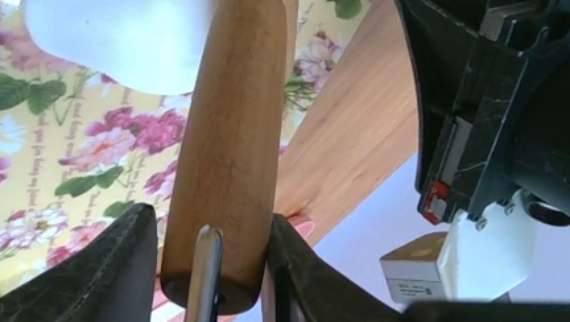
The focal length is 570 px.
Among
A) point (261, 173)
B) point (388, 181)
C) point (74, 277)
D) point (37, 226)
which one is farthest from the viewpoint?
point (388, 181)

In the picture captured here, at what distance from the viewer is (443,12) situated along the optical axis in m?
0.236

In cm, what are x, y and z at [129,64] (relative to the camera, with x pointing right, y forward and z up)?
(-6.4, 22.7, 4.0)

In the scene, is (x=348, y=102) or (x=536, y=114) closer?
(x=536, y=114)

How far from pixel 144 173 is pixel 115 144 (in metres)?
0.044

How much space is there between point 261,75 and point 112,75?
0.329 ft

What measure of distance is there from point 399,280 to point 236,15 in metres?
0.168

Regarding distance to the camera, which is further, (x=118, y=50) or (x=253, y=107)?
(x=118, y=50)

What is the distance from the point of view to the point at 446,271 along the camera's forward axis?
251 mm

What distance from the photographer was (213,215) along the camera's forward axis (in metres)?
0.124

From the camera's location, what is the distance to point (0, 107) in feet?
0.674

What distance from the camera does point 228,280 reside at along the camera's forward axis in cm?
12.0

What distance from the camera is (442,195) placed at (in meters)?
0.234

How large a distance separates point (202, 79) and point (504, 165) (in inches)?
5.01

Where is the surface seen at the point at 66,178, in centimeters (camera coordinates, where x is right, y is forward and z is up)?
(-10.7, 26.8, -0.9)

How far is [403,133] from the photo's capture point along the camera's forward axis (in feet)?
1.866

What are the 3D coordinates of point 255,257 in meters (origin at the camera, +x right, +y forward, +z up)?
(-0.007, 0.125, -0.021)

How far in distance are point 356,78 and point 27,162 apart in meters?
0.231

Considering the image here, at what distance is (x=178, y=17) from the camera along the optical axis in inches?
8.73

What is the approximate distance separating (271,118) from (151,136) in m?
0.151

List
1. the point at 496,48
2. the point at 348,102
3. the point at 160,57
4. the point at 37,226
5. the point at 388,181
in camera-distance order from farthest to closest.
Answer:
1. the point at 388,181
2. the point at 348,102
3. the point at 37,226
4. the point at 160,57
5. the point at 496,48

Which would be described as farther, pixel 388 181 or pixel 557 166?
pixel 388 181

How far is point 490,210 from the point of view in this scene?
0.804 feet
